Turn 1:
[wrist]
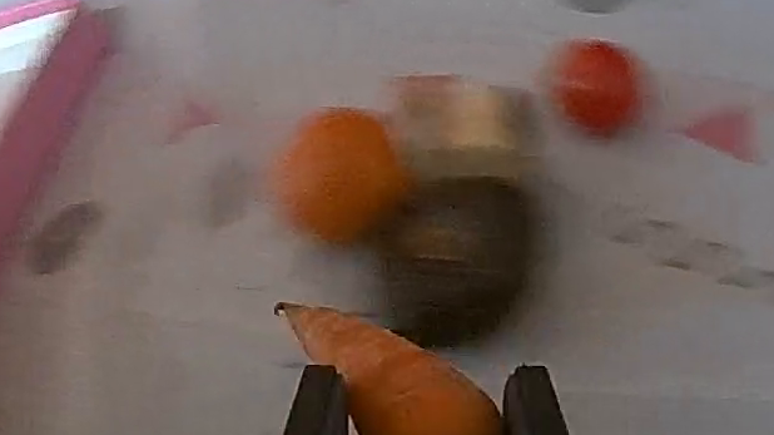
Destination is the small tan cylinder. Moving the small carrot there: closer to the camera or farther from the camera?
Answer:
farther
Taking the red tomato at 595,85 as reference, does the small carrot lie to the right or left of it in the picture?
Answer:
left
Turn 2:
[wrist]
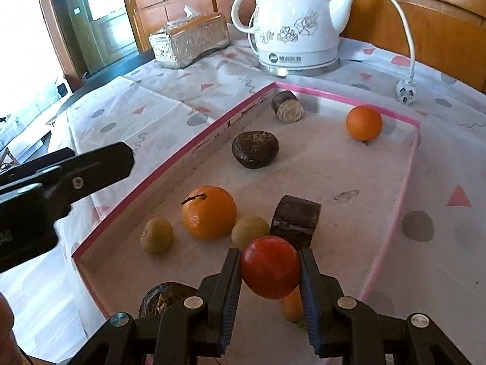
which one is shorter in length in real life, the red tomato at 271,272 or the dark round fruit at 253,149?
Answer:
red tomato
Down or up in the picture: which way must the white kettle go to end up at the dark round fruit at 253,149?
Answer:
down
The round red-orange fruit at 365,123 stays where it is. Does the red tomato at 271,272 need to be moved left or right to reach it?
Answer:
right
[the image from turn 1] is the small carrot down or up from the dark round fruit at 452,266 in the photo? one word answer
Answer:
down
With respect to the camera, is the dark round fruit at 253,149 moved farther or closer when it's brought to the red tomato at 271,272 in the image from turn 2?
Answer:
closer
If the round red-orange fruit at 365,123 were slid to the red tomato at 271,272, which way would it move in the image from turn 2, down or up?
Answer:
down
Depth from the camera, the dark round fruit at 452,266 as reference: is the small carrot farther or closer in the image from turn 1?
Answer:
closer
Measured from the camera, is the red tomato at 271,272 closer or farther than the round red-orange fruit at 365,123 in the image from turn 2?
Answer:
closer
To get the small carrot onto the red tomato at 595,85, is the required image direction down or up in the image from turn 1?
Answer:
up
